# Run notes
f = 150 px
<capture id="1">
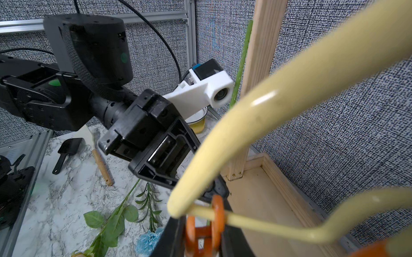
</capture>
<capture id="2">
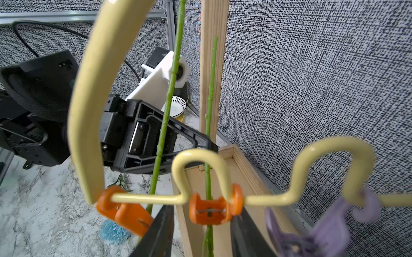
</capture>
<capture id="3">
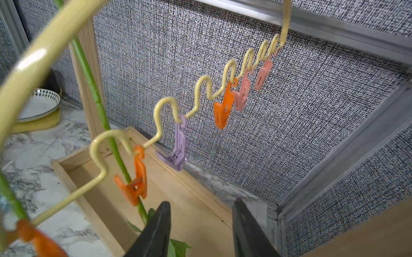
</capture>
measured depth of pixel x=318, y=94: 13.3 in
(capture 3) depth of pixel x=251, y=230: 2.8 in
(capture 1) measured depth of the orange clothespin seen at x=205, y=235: 3.2 in
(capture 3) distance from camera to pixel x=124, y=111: 23.7 in
